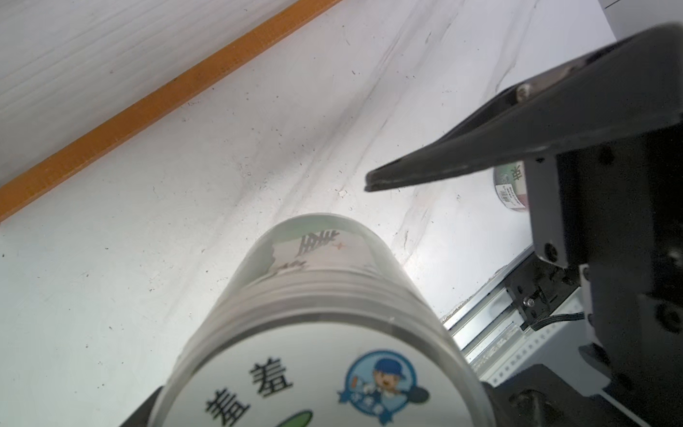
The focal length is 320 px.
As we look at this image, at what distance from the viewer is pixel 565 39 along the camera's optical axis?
0.455m

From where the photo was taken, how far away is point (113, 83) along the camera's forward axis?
11.28 inches

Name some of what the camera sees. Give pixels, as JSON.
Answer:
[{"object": "seed container", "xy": [320, 362]}]

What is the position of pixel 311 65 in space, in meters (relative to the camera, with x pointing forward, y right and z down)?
(0.347, -0.033, -0.148)

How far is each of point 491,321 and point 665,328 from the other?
32.5 cm

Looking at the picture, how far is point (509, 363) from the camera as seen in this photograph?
42.3 centimetres

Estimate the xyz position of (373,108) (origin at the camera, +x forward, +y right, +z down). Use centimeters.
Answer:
(36.9, 3.5, -11.0)

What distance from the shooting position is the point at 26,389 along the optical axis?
0.870 ft

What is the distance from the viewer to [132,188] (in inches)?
11.52

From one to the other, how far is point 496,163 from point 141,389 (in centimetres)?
34.8

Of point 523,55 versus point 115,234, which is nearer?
point 115,234

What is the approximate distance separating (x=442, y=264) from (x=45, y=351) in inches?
15.99

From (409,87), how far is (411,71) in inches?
0.68

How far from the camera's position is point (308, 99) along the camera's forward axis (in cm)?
34.6

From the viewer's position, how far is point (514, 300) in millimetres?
423

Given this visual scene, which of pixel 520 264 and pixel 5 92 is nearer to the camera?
pixel 5 92

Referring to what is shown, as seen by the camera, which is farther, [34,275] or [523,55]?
[523,55]

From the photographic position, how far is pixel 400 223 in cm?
37.9
